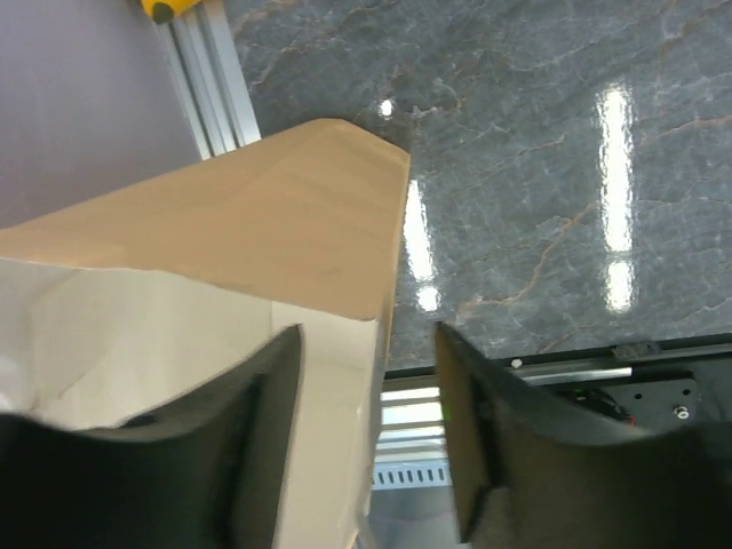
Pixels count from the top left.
- Does the gap between the lens and the spot at (495, 94) exceed 720 mm?
- Nope.
- Between the spot at (209, 479) and the spot at (181, 54), which is nearer the lens? Answer in a sentence.
- Out of the spot at (181, 54) and the spot at (209, 479), closest to the camera is the spot at (209, 479).
- What distance separates the spot at (609, 44) from the camera, in millimetres? Answer in a sentence.
- The photo places the spot at (609, 44) at a depth of 307 mm.
- How far from the camera would you say the spot at (173, 102) is, in millimetres? Answer in a sentence.
- Relative to the camera, the spot at (173, 102) sits at a depth of 352 mm.
